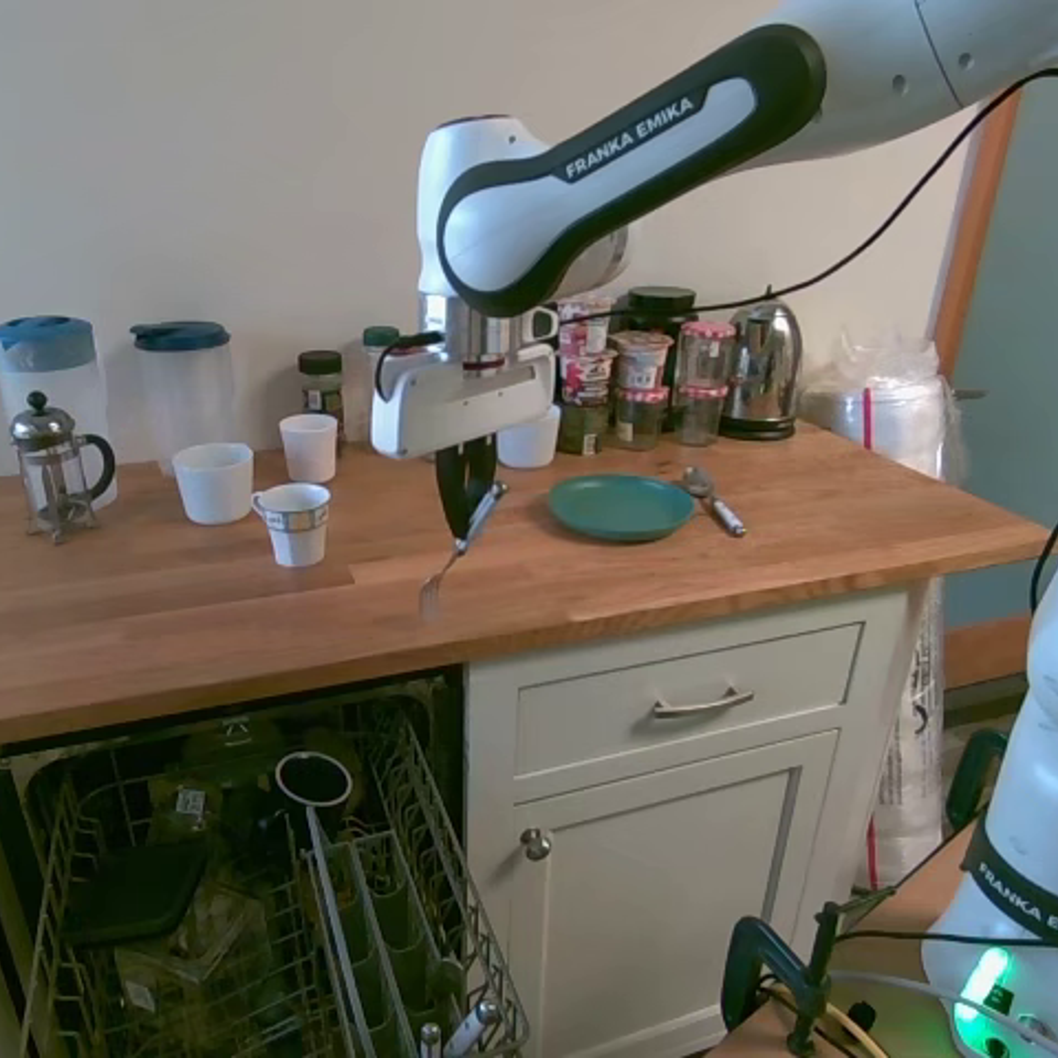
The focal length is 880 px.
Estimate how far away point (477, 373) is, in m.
0.761
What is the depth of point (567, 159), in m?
0.543
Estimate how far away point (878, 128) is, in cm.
50.9
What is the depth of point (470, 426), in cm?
77.2
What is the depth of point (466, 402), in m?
0.759
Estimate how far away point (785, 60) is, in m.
0.480
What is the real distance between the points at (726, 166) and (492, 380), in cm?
30.1
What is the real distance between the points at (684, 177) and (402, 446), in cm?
30.4
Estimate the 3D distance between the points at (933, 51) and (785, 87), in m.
0.097
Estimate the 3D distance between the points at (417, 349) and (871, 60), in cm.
36.8
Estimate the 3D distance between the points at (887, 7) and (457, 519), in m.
0.497
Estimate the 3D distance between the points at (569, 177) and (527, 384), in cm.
27.6
